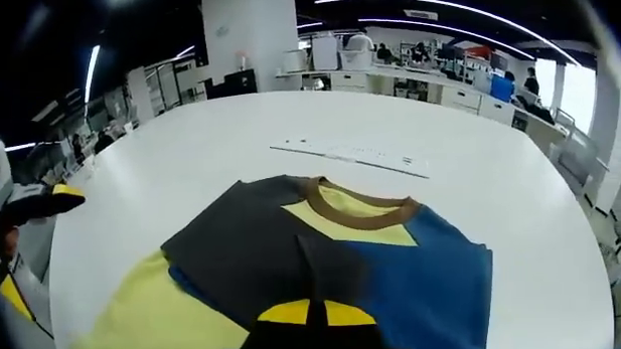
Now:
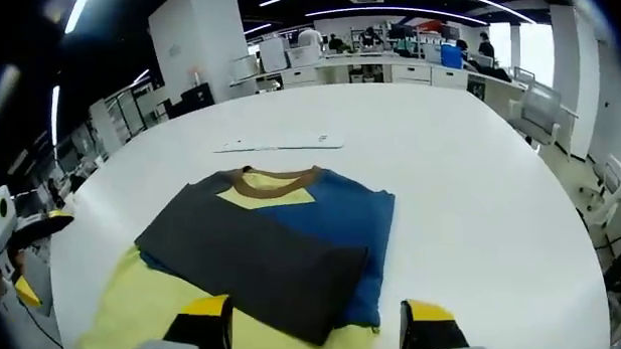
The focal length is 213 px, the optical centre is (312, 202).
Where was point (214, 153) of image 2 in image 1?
[272, 148]
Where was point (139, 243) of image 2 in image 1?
[167, 250]
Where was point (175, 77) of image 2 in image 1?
[220, 59]
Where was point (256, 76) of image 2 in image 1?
[303, 72]
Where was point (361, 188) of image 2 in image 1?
[462, 238]
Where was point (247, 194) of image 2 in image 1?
[327, 216]
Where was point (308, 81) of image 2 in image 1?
[357, 87]
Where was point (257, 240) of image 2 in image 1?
[351, 290]
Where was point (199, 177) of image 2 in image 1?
[255, 176]
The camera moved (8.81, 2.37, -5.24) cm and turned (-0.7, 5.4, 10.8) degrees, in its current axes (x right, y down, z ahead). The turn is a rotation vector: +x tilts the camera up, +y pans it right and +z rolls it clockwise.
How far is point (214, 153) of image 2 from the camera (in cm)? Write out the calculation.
Same point in image 1: (272, 148)
Lens distortion: too large to triangulate
Depth: about 44.3 cm
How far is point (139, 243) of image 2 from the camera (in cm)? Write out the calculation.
Same point in image 1: (167, 250)
Lens distortion: too large to triangulate
Depth: about 22.9 cm
